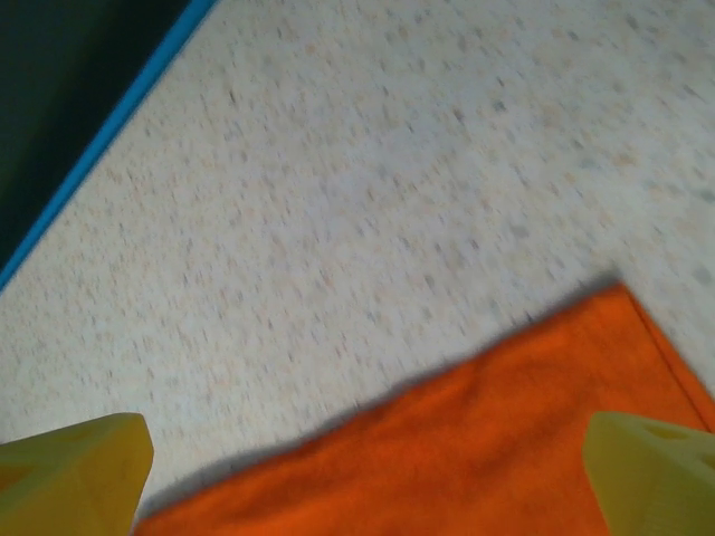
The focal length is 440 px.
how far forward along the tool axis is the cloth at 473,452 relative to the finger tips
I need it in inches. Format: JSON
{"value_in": 2.5}
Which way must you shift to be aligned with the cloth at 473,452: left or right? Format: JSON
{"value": "right"}
